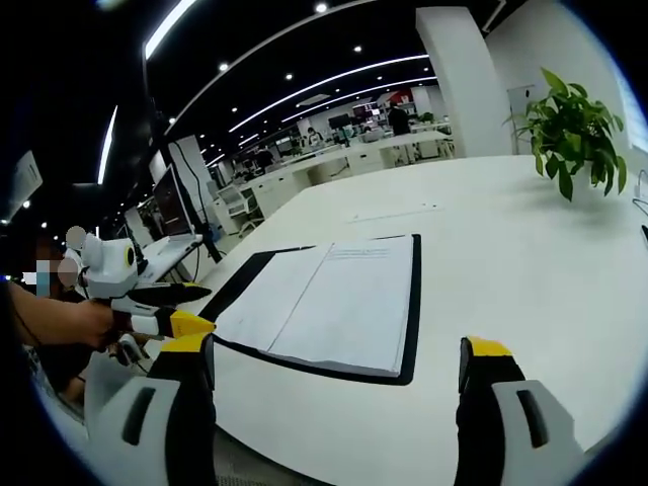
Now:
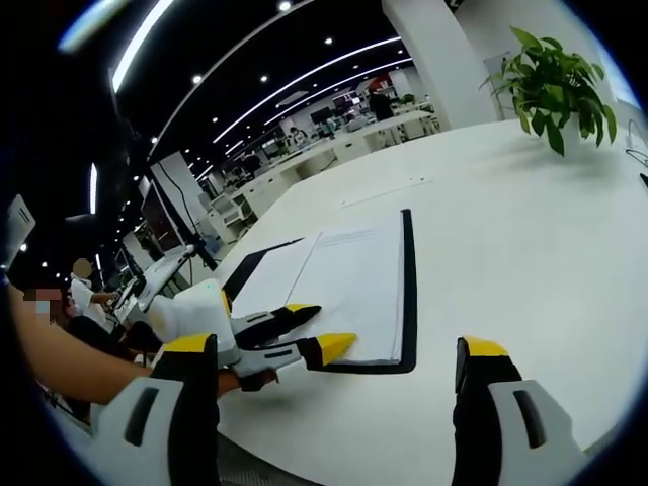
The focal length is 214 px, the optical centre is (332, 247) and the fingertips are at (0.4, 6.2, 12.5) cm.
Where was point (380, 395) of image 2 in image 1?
[378, 402]
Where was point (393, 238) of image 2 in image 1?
[402, 261]
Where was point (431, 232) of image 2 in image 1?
[438, 260]
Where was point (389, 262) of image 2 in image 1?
[397, 283]
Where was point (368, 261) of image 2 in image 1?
[376, 280]
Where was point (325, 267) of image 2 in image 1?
[334, 280]
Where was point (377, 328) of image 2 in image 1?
[380, 342]
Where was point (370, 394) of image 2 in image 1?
[369, 400]
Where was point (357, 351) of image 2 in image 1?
[361, 360]
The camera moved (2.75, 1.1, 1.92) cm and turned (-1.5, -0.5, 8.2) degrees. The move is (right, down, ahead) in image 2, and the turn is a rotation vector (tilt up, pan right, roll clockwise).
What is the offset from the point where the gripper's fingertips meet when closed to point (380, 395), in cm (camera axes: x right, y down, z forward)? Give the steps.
Match in image 1: (378, 402)
Lens distortion: too large to triangulate
Estimated depth ≈ 16.4 cm
Right of the camera ≈ 4.5 cm
Down from the camera ≈ 14.0 cm
From the fingertips = (right, down, depth) - fingertips = (4.5, 14.0, 16.4) - (0.4, 6.2, 12.5) = (4.1, 7.8, 3.9) cm
Between the fingers? no
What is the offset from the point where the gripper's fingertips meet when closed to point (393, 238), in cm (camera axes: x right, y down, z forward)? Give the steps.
Match in image 1: (402, 261)
Lens distortion: too large to triangulate
Estimated depth ≈ 34.1 cm
Right of the camera ≈ 10.0 cm
Down from the camera ≈ -1.5 cm
From the fingertips = (right, down, depth) - fingertips = (10.0, -1.5, 34.1) - (0.4, 6.2, 12.5) = (9.6, -7.7, 21.6) cm
Between the fingers? no
